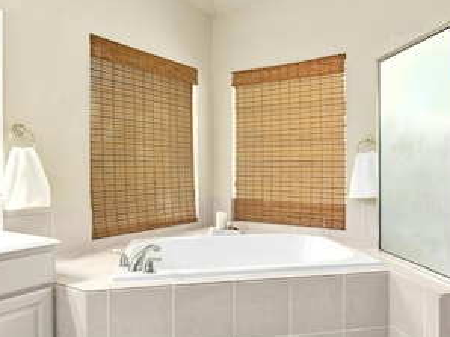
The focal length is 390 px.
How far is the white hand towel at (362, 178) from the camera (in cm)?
279.7
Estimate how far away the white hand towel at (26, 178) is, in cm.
211.9
